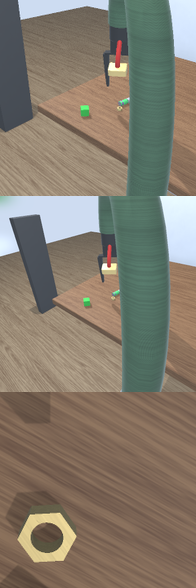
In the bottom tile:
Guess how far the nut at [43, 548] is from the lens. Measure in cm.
17.8 centimetres

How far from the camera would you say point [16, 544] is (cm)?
18.3 centimetres

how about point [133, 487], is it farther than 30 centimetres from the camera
no

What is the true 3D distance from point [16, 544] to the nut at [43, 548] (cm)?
1.1 centimetres

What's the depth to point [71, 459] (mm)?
175 millimetres

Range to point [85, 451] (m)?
0.175 metres

